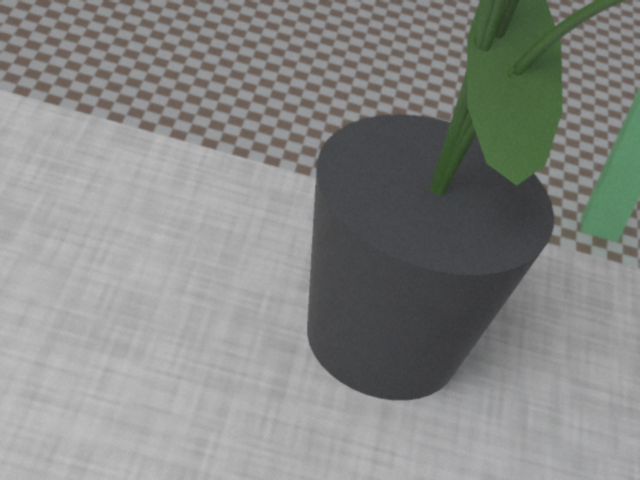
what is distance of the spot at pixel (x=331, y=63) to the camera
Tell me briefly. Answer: Looks like 2244mm.
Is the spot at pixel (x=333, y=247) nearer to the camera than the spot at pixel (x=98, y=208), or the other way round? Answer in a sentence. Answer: The spot at pixel (x=333, y=247) sits closer.
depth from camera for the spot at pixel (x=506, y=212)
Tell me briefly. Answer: Close to 457mm.
